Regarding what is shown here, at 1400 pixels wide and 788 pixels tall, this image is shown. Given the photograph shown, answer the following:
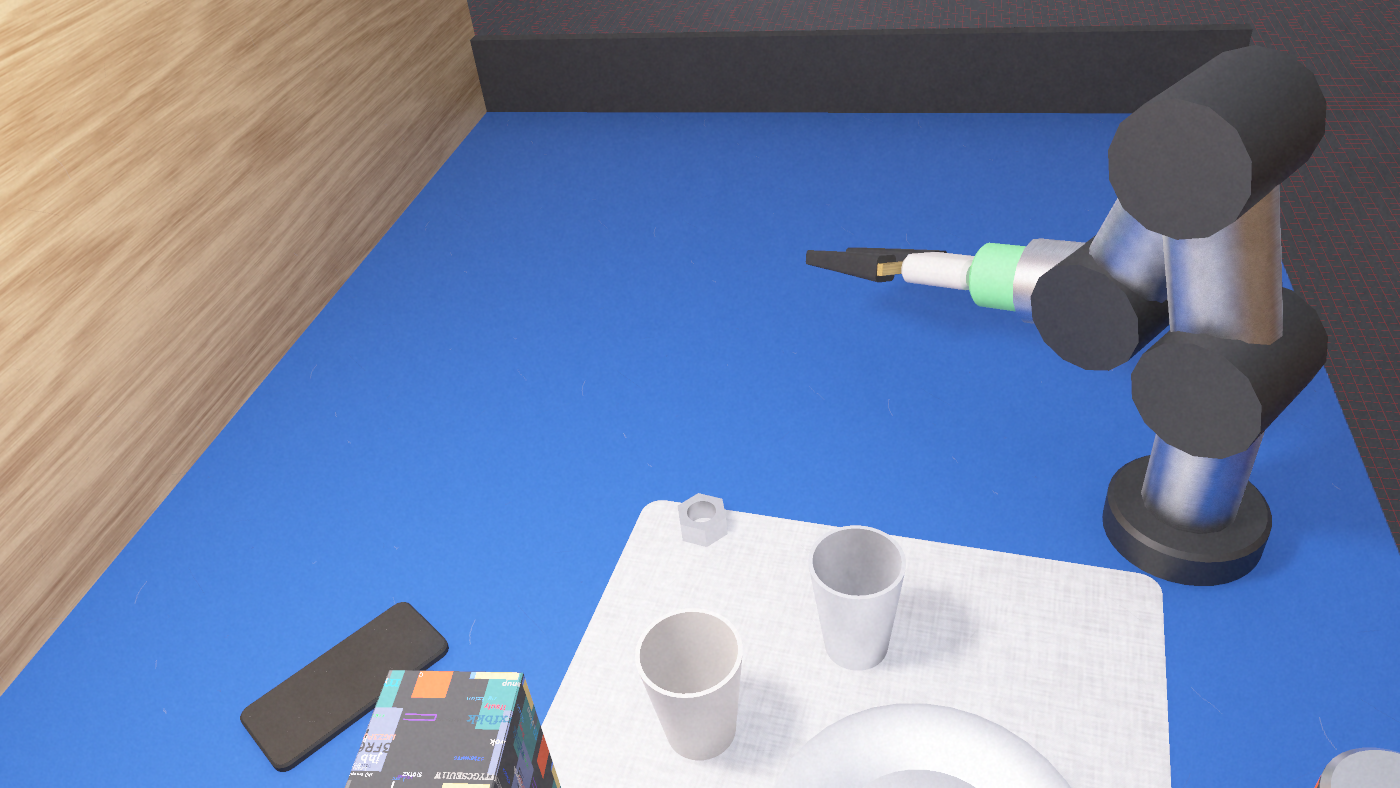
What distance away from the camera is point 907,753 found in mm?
692

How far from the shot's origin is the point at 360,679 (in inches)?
30.74

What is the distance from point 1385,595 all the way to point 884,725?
39.4 centimetres

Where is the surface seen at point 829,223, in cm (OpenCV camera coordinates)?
(15.7, -20.6, 125.1)

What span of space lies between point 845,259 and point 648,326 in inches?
10.91

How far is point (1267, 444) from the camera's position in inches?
35.28

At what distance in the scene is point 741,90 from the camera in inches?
58.90

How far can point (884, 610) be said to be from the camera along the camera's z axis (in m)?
0.706

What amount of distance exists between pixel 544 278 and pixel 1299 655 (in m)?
0.839

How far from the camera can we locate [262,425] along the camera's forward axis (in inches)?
41.18

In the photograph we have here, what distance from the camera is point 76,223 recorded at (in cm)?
85.4

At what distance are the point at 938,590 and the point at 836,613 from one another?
13.3 centimetres

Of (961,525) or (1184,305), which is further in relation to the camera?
(961,525)

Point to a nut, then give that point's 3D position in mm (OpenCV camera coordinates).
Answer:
[702, 529], at (2, 112, 850)

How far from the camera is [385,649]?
0.801 m

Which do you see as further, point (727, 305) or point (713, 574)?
point (727, 305)

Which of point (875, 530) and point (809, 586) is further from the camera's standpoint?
point (809, 586)

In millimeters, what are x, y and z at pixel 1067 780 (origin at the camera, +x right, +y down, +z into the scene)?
(240, 253, 675)
